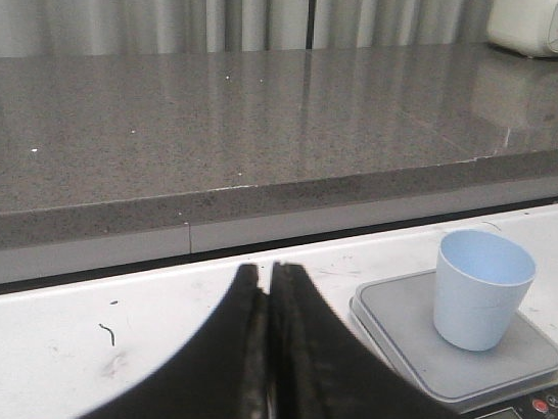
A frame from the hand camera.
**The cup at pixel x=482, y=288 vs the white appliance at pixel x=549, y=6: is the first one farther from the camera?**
no

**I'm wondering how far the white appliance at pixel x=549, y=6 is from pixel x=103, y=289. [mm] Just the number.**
1075

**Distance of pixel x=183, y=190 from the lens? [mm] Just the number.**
551

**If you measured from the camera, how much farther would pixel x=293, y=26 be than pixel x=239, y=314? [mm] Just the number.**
1061

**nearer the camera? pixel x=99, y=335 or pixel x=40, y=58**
pixel x=99, y=335

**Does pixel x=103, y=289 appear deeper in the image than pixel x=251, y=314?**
yes

